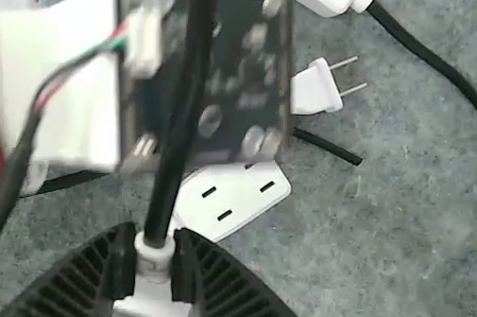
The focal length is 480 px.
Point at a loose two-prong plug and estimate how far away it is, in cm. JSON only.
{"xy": [319, 87], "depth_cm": 20.5}
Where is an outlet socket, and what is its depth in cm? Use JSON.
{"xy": [239, 193], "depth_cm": 20.3}
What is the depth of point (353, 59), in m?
0.218
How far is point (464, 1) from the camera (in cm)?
21.7
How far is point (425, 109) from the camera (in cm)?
22.0
